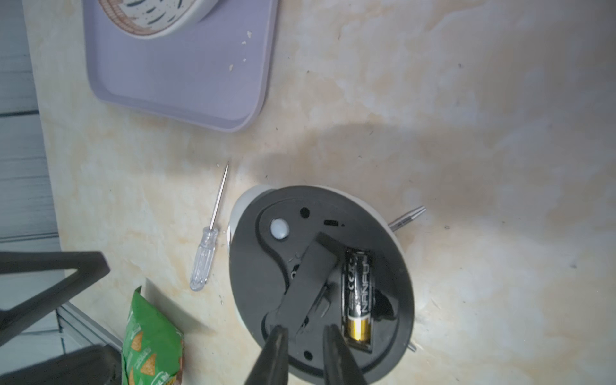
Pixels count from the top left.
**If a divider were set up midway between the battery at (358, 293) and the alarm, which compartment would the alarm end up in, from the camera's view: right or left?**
left

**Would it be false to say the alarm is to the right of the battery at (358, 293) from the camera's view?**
yes

